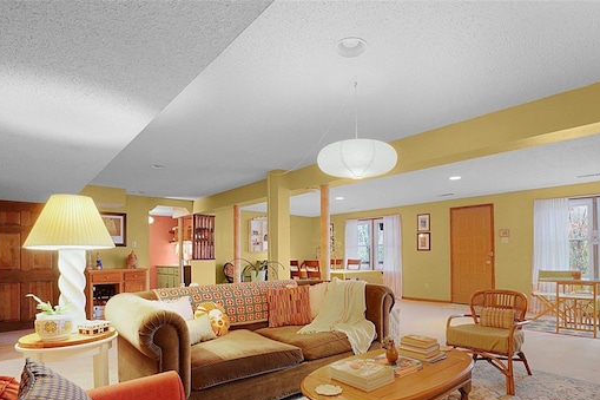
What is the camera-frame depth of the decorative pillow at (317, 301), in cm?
363.9
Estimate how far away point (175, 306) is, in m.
2.922
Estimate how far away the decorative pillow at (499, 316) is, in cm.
323.2
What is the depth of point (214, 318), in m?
3.041
